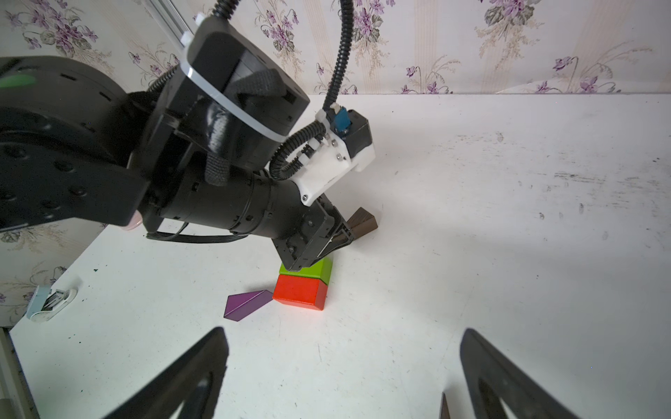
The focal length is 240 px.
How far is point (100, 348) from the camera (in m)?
0.374
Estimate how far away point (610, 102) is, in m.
0.326
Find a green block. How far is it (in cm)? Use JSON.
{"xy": [320, 271], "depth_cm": 29.2}
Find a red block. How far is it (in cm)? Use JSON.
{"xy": [299, 291], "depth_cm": 28.7}
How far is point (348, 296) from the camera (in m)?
0.295
